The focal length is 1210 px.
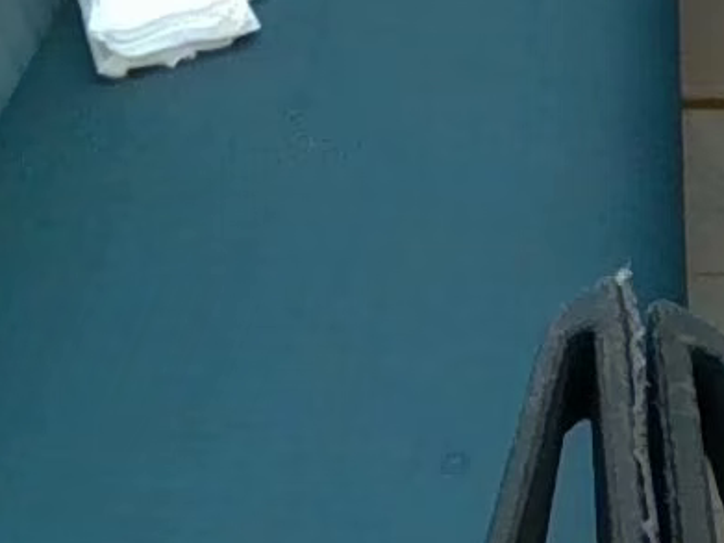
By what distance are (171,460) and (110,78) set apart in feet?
1.26

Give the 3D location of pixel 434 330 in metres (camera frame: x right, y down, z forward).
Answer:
(0.044, 0.035, 0.713)

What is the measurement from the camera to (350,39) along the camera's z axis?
948 millimetres

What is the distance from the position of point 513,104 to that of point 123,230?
0.928ft

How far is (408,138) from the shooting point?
85.0 centimetres

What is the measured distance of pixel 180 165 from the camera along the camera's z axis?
0.87 metres

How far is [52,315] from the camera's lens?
0.78 meters

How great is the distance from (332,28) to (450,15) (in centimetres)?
9.3

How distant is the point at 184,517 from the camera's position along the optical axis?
2.108 ft

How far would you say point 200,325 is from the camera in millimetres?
746

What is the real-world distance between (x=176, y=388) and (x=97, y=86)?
1.077 feet

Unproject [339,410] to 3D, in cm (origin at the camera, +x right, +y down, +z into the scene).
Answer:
(-1.1, 7.8, 67.9)

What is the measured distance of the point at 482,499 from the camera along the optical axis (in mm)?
625

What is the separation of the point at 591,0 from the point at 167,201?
1.199 ft

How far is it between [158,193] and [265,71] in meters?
0.15

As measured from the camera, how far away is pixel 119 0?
3.130 ft

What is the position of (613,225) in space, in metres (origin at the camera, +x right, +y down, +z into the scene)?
(0.161, -0.030, 0.756)

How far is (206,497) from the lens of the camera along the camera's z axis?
25.60 inches
